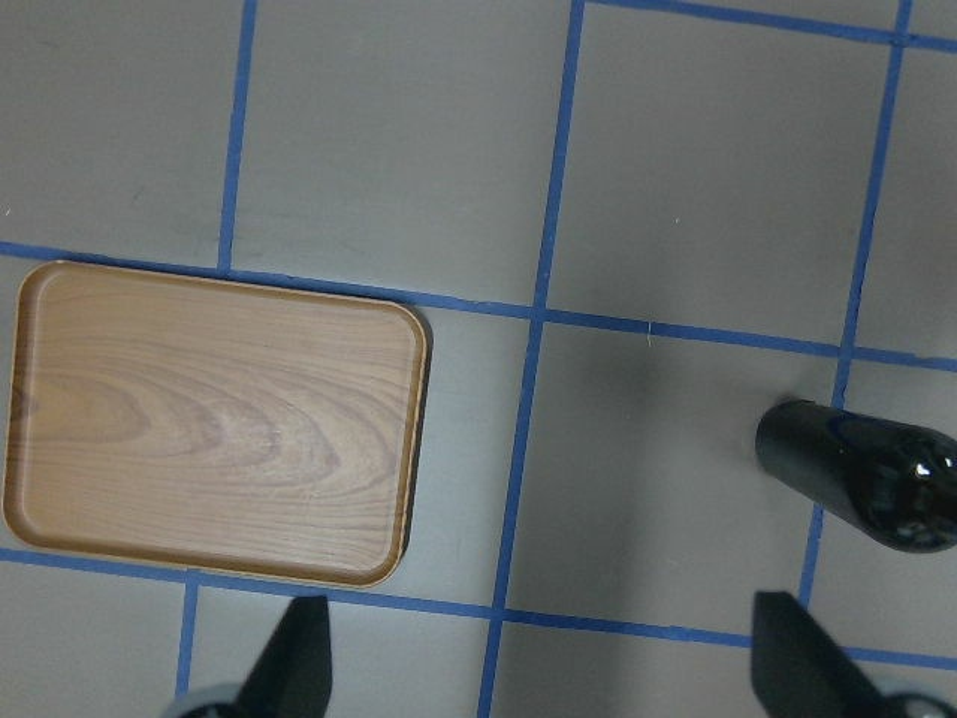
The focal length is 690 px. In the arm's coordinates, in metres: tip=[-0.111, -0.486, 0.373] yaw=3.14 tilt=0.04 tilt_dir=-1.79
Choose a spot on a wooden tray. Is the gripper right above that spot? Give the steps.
Wooden tray: pixel (204, 422)
Going straight down, the gripper lands at: (494, 402)
Gap right in the image ~ -0.225 m
Gap up in the image ~ -0.011 m
Image right, in the arm's axes = (cos(yaw), sin(yaw)) = (cos(3.14), sin(3.14)) = (-1.000, 0.002)
Image up, in the arm's axes = (-sin(yaw), cos(yaw)) = (-0.002, -1.000)
Move = gap right * image right + gap up * image up = -0.225 * (-1.000, 0.002) + (-0.011) * (-0.002, -1.000) = (0.225, 0.011) m
Target = tip + move = (-0.111, -0.486) + (0.225, 0.011) = (0.114, -0.475) m
Length of the move = sqrt(0.225**2 + 0.011**2) = 0.225 m
Lined up (within 0.02 m)? 0.225 >= 0.02, so no
